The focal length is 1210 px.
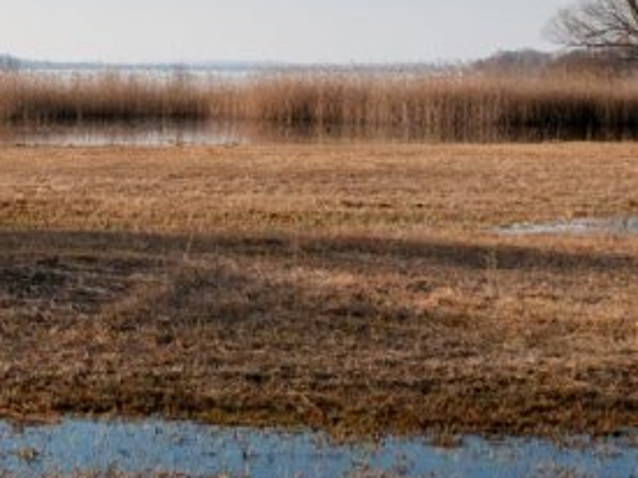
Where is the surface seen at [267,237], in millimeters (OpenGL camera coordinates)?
(-599, 16, -14030)

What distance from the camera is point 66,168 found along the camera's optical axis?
22765 mm

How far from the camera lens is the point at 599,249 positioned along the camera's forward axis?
13.8 m

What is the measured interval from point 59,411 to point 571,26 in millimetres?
57168

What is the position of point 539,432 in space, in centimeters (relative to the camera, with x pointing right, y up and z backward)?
(127, -112, -735)

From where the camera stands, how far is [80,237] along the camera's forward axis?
13.6m

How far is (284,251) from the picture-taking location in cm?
1288

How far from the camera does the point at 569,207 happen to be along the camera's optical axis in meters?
18.5

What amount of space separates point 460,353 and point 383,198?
993cm

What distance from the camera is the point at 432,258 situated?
12810 millimetres

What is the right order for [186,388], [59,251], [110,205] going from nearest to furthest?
[186,388] → [59,251] → [110,205]

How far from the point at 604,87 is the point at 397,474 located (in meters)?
37.5

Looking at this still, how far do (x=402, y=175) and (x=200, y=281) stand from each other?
1211 cm

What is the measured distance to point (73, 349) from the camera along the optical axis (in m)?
8.62

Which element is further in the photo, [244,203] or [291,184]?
[291,184]

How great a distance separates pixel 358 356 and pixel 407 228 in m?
7.04

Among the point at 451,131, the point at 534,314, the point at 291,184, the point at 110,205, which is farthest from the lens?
the point at 451,131

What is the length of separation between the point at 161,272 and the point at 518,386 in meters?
4.14

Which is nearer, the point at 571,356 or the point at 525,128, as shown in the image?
the point at 571,356

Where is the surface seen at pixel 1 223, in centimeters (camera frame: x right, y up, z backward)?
(-408, 18, -1522)

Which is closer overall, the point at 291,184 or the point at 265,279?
the point at 265,279

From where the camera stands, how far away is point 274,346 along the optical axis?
8899 millimetres

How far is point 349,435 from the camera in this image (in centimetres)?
716
